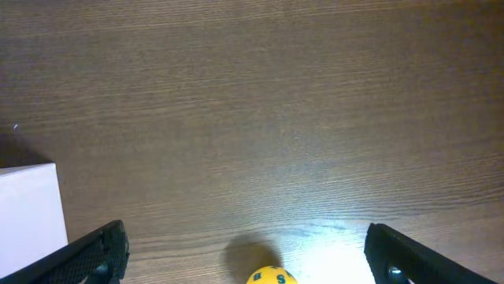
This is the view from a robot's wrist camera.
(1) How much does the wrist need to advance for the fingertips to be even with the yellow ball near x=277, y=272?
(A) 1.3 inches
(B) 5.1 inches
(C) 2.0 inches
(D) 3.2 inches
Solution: (B) 5.1 inches
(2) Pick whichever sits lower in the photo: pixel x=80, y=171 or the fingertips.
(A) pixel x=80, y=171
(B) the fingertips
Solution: (B) the fingertips
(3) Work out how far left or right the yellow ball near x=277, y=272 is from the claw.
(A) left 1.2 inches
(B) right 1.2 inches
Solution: (B) right 1.2 inches
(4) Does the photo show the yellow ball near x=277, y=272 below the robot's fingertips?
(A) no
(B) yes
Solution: (B) yes
